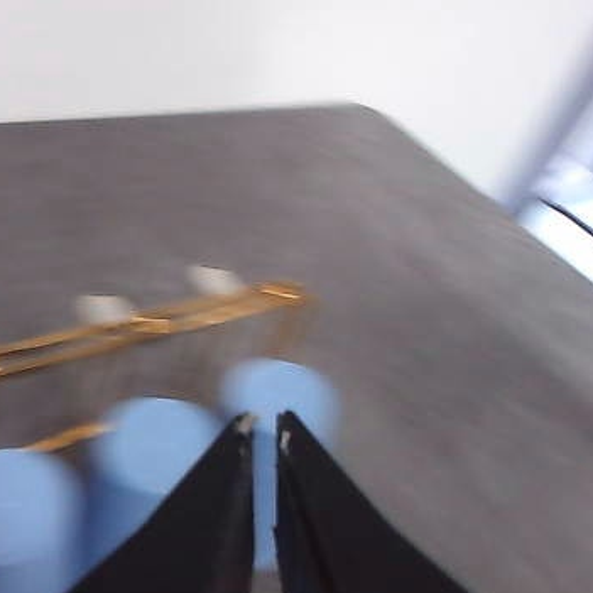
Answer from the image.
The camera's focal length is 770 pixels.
the cups at pixel [154, 455] left/right of gripper	left
Up/down to aim the gripper at the cups at pixel [154, 455] (camera frame)	down
depth of the cups at pixel [154, 455]	37.4cm
